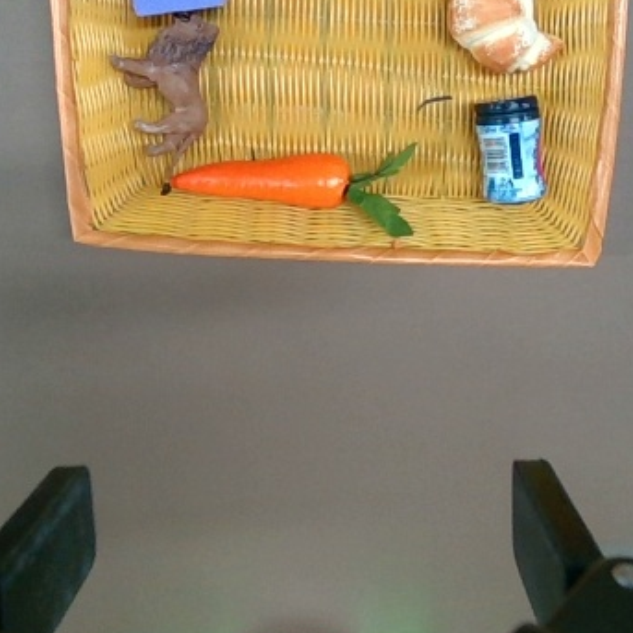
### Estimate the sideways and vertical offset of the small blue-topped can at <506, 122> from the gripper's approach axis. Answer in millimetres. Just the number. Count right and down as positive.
(128, -84)

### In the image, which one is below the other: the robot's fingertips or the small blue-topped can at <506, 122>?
the robot's fingertips

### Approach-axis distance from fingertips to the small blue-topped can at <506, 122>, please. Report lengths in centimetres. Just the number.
37.5

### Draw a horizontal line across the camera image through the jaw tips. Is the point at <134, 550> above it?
no

